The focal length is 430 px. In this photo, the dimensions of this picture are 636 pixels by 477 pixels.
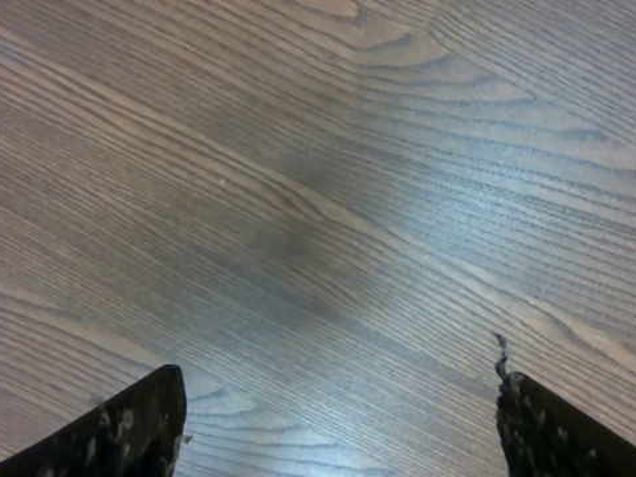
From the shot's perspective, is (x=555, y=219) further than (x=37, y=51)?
No

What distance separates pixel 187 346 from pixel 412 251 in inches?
7.06

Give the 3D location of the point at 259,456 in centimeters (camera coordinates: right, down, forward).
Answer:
(-4.4, 16.6, 33.0)

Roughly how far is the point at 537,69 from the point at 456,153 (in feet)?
0.248

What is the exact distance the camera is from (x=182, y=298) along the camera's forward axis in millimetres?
320

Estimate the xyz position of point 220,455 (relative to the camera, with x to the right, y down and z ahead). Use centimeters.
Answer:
(-7.4, 16.6, 33.3)

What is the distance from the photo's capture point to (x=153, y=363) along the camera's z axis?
1.081 ft

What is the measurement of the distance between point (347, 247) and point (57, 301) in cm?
22.0

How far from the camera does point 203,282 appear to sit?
0.317 meters

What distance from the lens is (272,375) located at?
12.62 inches

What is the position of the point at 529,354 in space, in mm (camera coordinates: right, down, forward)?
(152, 83, 298)

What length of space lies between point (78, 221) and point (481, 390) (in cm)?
31.7

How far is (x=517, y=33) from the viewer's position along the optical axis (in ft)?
0.898

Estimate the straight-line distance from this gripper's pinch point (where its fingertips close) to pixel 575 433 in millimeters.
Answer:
47

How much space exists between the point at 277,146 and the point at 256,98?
3.5 centimetres

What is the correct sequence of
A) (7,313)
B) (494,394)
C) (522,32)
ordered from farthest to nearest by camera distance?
1. (7,313)
2. (494,394)
3. (522,32)

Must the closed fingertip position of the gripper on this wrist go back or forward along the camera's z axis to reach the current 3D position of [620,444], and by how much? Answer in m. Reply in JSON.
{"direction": "back", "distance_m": 0.035}

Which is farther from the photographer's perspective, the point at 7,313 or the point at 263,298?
the point at 7,313

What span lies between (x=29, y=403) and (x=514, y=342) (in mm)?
369

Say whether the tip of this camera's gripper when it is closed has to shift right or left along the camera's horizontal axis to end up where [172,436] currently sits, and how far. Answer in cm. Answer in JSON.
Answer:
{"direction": "left", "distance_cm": 3.6}

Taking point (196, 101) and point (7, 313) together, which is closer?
point (196, 101)

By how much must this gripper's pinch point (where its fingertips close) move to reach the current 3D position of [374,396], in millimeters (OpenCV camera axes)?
(36, 83, 219)

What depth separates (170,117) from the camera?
30.6cm

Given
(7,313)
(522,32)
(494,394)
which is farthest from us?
(7,313)

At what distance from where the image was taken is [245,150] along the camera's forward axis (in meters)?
0.302

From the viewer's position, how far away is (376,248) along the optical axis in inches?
11.83

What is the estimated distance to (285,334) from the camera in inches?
12.42
